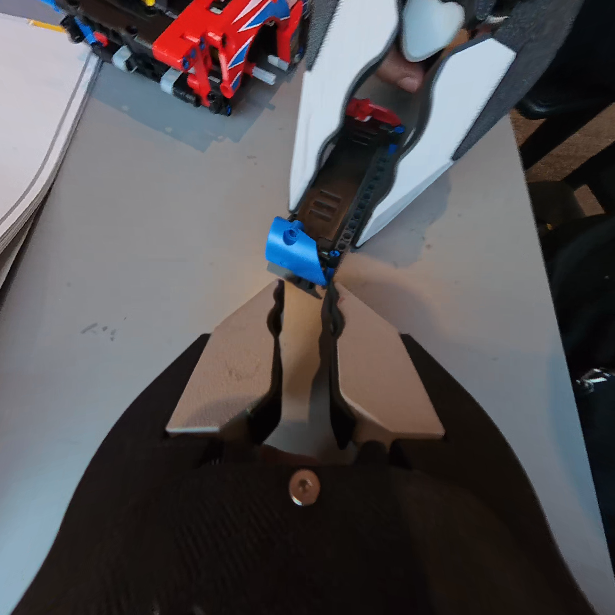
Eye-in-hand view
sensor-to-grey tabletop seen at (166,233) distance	16 centimetres
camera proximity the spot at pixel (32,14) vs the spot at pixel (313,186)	the spot at pixel (313,186)
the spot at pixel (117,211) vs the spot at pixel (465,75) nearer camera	the spot at pixel (465,75)
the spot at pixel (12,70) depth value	17 centimetres
